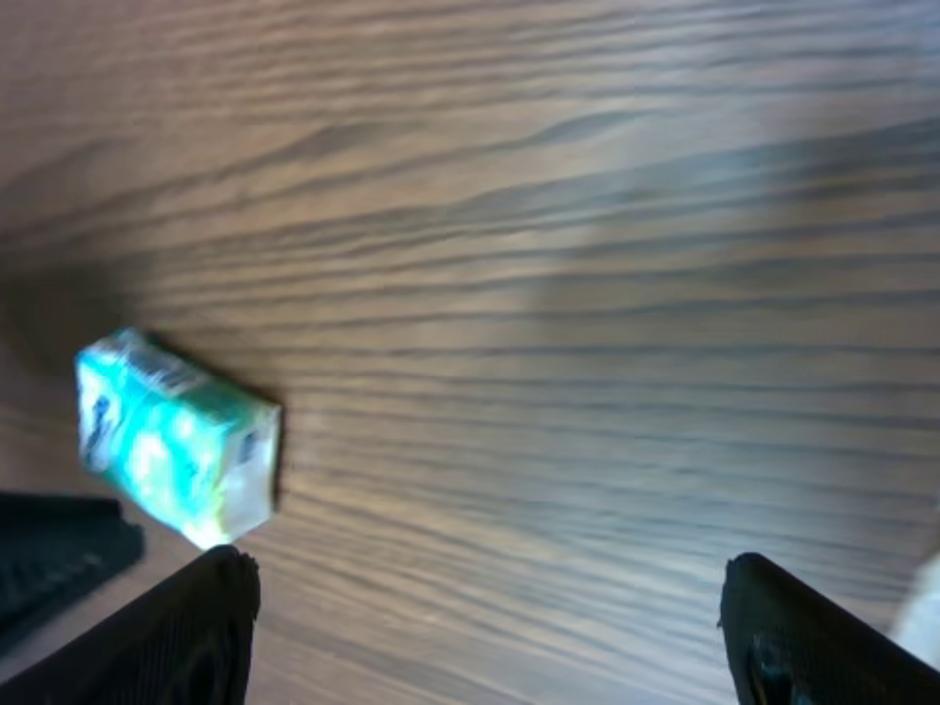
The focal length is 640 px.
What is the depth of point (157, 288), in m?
0.228
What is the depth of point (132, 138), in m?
0.209
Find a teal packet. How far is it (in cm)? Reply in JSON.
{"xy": [177, 431], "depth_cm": 20.5}
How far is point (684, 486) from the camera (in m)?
0.170
